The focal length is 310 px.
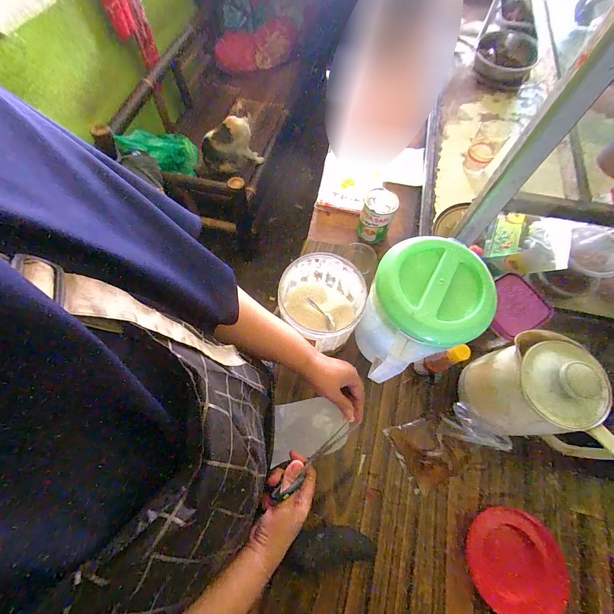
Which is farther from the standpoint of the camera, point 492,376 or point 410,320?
point 492,376

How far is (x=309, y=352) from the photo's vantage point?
0.441 m

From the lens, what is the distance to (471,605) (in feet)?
1.525

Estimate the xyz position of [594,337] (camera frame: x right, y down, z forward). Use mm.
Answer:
(568, 61, 604)

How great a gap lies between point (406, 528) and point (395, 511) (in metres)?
0.026

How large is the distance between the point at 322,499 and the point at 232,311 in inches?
15.21

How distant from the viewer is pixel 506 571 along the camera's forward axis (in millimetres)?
470

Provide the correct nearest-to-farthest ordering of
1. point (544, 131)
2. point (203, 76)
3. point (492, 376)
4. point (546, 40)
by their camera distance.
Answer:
1. point (544, 131)
2. point (492, 376)
3. point (546, 40)
4. point (203, 76)

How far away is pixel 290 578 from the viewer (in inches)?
18.30

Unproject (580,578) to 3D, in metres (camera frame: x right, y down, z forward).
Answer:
(0.437, 0.433, 0.487)

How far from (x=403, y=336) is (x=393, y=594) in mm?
398

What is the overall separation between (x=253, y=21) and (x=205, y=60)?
34.1 cm

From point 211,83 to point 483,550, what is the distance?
2248 millimetres

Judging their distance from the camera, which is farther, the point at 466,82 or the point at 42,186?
the point at 466,82

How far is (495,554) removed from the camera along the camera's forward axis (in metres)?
0.481

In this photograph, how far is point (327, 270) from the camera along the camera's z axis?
56.1cm

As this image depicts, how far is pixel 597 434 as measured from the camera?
1.288 ft

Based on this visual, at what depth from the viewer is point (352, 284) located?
558 millimetres

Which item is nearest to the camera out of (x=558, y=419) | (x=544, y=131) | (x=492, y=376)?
(x=544, y=131)

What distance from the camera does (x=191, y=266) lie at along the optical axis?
273 mm

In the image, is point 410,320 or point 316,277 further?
point 316,277

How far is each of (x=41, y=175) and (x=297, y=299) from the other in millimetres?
443

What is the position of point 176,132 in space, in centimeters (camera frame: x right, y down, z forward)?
(-60.0, -80.5, 140.6)
